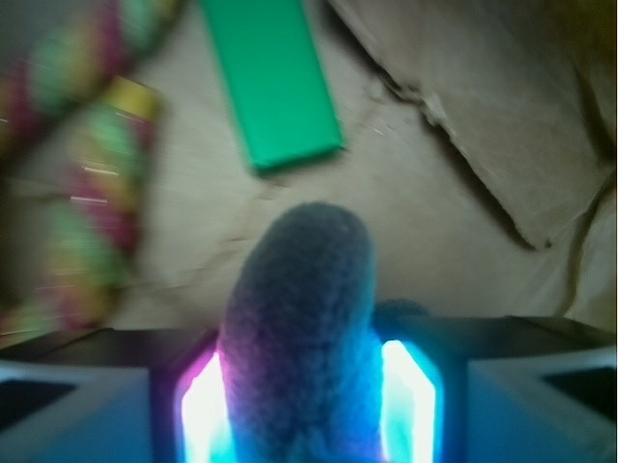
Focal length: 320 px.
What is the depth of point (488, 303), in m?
0.110
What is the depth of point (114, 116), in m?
0.088
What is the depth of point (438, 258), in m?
0.109
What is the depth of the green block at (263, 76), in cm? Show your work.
True size: about 2.7 cm
Edges: (228, 88), (318, 60)
Size in pixels = sqrt((318 - 228)^2 + (88 - 60)^2) = 94 px
Depth = focal length * true size / size in pixels = 320 * 2.7 / 94 = 9.2 cm
